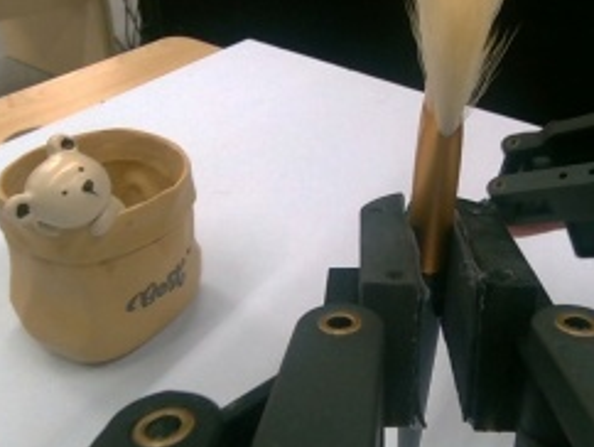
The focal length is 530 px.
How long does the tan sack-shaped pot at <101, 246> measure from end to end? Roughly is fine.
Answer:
10cm
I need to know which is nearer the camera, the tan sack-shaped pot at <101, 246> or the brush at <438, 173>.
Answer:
The brush
